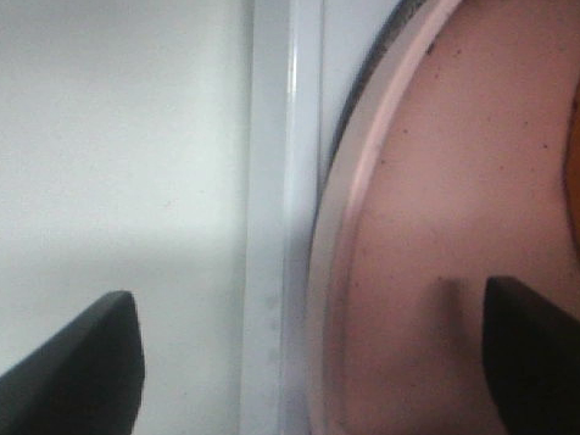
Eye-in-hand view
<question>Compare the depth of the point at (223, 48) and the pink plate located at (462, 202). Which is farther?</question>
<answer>Probably the point at (223, 48).</answer>
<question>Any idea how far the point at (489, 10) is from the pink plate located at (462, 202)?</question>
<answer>My estimate is 0.047m.</answer>
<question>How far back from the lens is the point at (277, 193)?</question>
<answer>Depth: 0.144m.</answer>
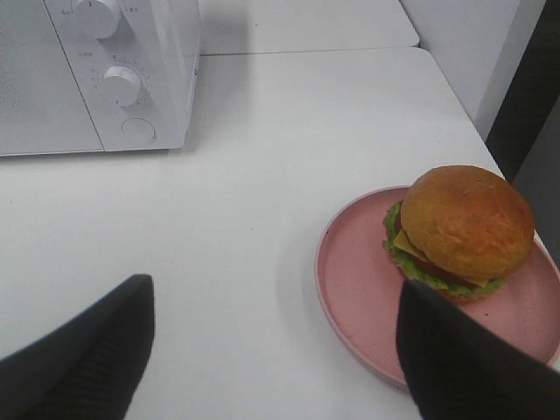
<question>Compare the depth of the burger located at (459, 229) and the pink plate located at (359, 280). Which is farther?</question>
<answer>Probably the pink plate.</answer>
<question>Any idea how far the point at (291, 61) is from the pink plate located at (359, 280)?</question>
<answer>My estimate is 0.389m.</answer>
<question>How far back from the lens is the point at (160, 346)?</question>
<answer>Depth: 0.367m.</answer>
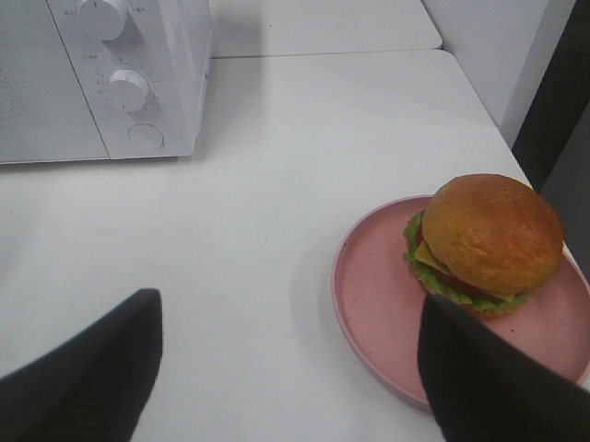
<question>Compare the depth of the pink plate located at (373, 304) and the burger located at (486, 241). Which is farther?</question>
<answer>Probably the pink plate.</answer>
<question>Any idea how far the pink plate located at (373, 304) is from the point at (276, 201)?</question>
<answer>My estimate is 0.153m.</answer>
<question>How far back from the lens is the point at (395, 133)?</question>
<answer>Depth: 0.557m.</answer>
